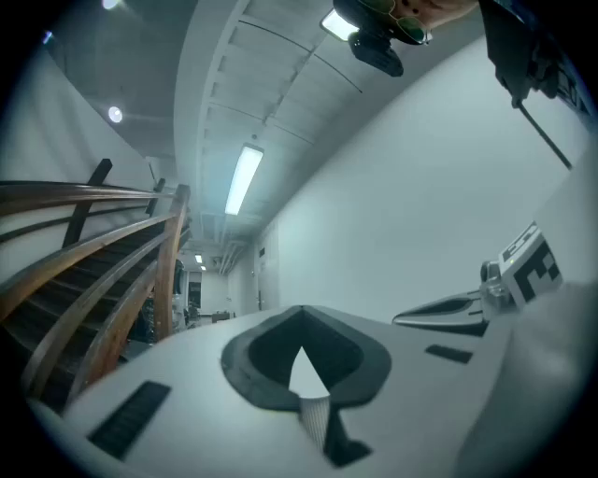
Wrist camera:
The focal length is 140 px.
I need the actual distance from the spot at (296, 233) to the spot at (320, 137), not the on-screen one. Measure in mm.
approx. 1006 mm

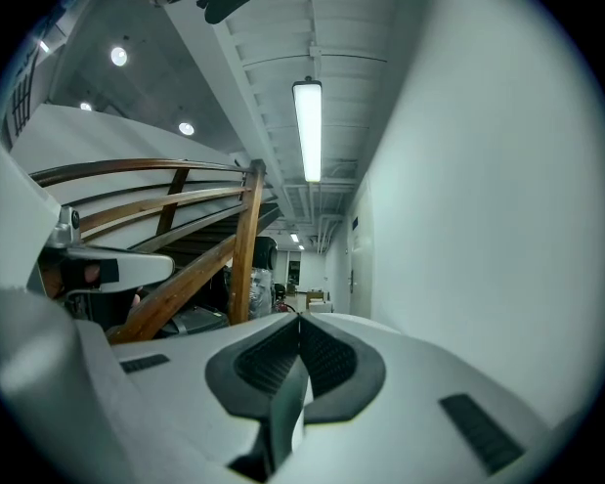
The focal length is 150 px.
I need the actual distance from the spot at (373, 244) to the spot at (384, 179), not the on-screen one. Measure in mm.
approx. 543 mm

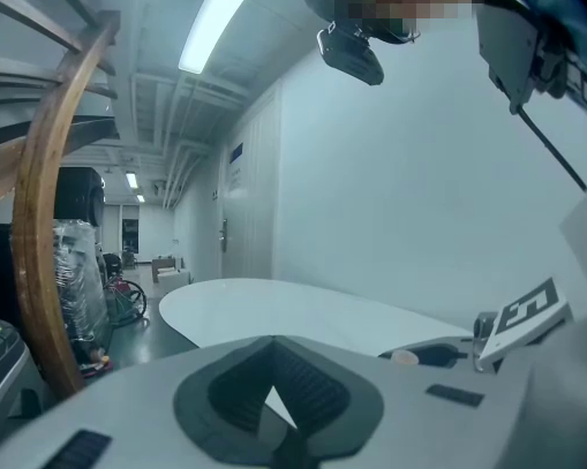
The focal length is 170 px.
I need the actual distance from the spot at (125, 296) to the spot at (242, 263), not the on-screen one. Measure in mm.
approx. 1339 mm

